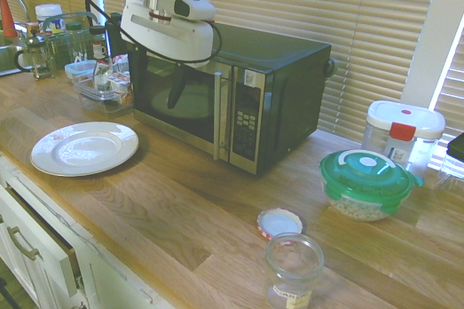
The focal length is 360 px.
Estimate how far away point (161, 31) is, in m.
0.622
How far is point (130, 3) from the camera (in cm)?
64.5
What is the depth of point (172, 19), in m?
0.585
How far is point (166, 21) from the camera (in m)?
0.601
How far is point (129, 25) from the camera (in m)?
0.662
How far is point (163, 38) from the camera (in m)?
0.622
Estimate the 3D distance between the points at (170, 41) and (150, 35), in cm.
4.9
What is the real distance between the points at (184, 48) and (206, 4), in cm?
7.9
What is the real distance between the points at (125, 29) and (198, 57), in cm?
17.8
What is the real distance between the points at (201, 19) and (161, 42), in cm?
9.4
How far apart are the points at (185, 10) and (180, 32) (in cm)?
4.7
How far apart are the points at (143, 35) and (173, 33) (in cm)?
7.1
